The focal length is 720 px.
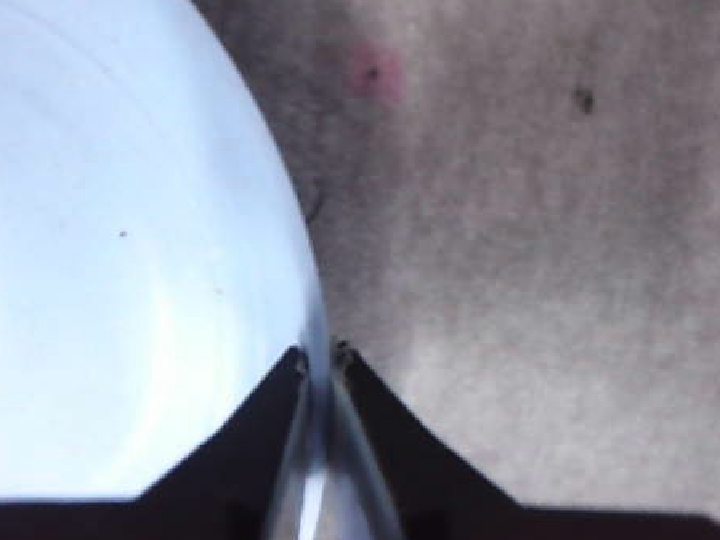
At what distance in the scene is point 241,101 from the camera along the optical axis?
0.446 feet

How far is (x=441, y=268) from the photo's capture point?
141mm

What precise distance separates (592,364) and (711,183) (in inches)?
1.55

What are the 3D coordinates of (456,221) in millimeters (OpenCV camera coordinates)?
(18, -9, 138)

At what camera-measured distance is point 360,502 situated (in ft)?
0.32

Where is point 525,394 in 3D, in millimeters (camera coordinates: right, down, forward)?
(32, 25, 146)

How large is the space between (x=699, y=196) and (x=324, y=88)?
0.07m

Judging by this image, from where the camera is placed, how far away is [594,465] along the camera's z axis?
0.15m

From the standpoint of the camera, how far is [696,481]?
0.476 ft

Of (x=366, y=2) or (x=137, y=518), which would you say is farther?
(x=366, y=2)

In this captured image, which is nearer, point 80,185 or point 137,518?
point 137,518

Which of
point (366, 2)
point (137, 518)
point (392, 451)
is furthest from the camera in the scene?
point (366, 2)

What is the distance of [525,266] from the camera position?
0.453 feet

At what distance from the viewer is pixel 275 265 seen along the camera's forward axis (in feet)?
0.47

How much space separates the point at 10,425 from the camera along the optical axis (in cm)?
16.8

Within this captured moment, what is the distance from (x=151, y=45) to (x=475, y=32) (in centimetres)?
6.1

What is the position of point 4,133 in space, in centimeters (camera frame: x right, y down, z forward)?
(-7.3, -2.8, 14.5)

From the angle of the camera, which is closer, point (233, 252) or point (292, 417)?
point (292, 417)

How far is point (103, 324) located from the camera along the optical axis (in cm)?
15.7

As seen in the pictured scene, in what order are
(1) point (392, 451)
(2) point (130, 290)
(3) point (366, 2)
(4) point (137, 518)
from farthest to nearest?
(2) point (130, 290)
(3) point (366, 2)
(1) point (392, 451)
(4) point (137, 518)

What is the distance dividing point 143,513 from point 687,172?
4.24 inches

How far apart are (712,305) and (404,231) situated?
57 millimetres

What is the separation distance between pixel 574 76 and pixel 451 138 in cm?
2.4
